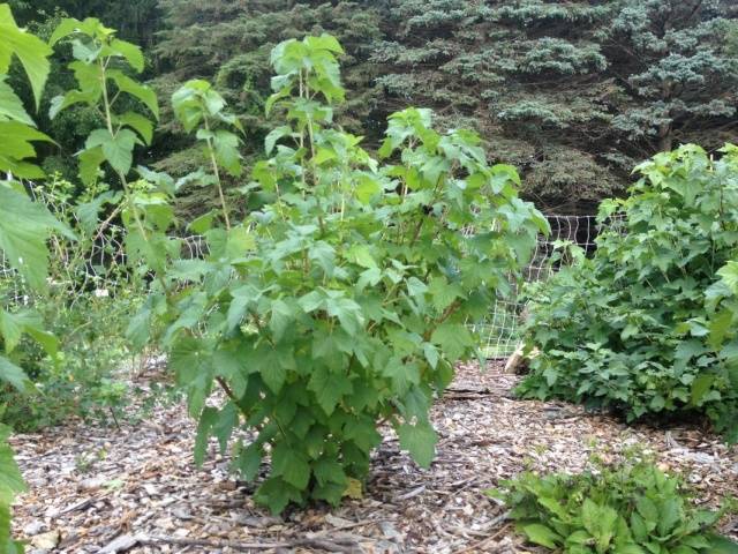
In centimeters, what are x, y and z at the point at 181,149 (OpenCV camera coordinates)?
(-451, -307, 1655)

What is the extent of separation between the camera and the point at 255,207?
2334mm

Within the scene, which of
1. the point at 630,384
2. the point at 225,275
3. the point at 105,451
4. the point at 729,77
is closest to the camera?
the point at 225,275

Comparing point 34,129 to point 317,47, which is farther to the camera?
point 317,47

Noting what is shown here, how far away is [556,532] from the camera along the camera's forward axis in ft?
7.22

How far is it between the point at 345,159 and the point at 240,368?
2.79ft

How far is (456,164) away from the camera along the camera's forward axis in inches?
89.7

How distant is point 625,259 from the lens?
3.71 m

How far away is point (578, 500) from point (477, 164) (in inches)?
44.4

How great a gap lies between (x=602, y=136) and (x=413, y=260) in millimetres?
14286

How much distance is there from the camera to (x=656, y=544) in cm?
210

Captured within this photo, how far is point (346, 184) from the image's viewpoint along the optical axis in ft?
7.49

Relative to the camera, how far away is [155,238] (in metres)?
2.02

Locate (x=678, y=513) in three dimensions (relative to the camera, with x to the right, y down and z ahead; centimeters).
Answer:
(97, 74, 215)

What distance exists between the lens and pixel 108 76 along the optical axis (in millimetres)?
1822

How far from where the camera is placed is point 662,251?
360 centimetres

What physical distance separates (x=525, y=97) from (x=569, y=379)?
40.5 ft

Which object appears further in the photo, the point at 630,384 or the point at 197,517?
the point at 630,384

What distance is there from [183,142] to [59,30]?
15806mm

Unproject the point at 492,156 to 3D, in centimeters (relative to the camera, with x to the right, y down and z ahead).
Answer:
(264, -256, 1461)

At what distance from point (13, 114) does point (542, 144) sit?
49.4 ft

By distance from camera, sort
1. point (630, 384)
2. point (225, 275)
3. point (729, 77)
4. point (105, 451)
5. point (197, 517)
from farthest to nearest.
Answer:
1. point (729, 77)
2. point (630, 384)
3. point (105, 451)
4. point (197, 517)
5. point (225, 275)

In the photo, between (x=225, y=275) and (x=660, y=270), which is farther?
(x=660, y=270)
